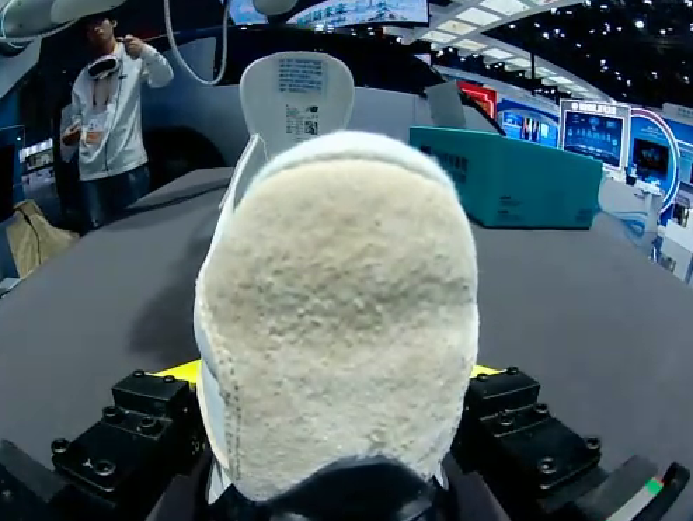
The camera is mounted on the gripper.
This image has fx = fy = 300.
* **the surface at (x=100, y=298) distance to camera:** 19.3 cm.
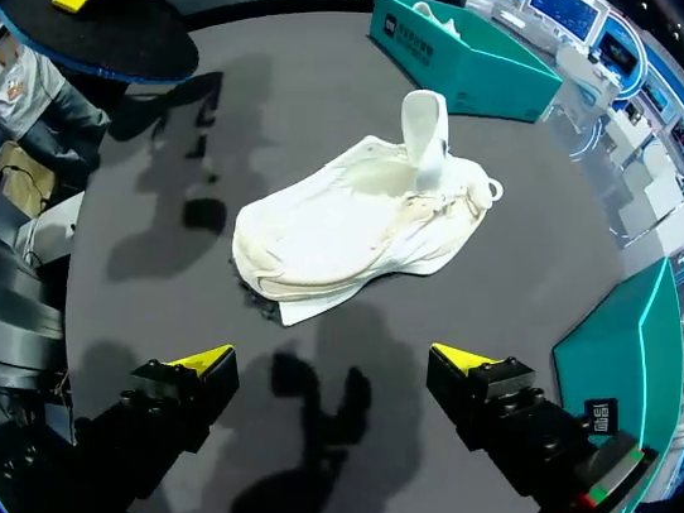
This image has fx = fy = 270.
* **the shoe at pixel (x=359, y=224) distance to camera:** 19.1 cm.
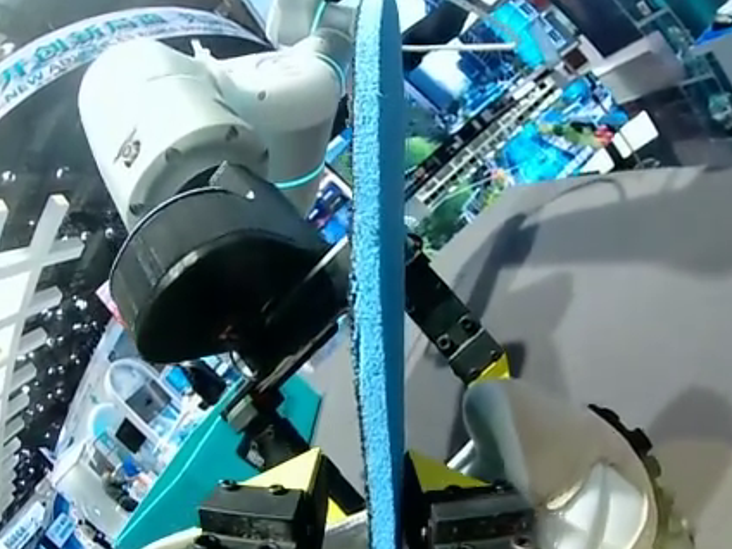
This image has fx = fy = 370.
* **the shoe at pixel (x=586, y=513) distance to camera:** 6.6 cm.
